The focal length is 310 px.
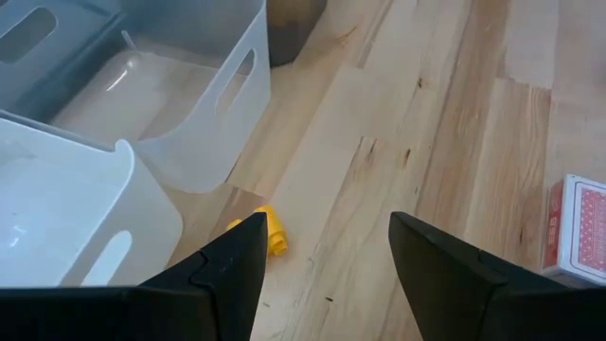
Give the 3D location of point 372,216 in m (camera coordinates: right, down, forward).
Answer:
(0.047, 0.030, 0.212)

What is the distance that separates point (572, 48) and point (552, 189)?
15.7cm

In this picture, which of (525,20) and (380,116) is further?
(525,20)

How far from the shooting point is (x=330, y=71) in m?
0.282

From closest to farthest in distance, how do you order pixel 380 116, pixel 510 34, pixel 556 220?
pixel 556 220 → pixel 380 116 → pixel 510 34

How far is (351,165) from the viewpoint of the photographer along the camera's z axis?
0.764ft

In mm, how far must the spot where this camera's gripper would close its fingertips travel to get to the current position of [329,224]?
104

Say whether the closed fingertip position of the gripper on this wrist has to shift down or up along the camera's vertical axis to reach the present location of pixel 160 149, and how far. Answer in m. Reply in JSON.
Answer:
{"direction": "up", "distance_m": 0.032}

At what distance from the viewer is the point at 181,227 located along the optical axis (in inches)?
8.51

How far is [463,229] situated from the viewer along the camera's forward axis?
0.665 feet

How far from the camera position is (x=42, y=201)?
0.234 meters

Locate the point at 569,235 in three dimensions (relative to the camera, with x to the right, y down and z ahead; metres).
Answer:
(0.155, 0.036, 0.177)

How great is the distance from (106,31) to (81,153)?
0.160m

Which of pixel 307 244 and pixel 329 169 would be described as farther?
pixel 329 169

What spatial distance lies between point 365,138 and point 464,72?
114mm

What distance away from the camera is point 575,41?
27.7 centimetres

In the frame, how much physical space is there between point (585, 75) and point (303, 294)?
0.294 m

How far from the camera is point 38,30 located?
0.817 ft

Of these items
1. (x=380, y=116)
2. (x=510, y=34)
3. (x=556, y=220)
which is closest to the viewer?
(x=556, y=220)

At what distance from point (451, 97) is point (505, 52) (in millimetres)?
78

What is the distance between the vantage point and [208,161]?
0.205 meters

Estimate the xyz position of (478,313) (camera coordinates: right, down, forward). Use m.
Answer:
(0.035, 0.028, 0.062)

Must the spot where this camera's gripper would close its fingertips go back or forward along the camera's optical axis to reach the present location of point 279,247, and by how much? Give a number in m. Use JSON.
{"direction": "forward", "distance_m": 0.084}

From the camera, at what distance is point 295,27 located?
27.0cm

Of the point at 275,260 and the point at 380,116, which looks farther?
the point at 380,116

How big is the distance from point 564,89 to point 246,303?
0.306 metres

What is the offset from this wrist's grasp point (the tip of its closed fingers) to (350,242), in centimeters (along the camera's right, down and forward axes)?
(2.0, 2.7, 9.5)
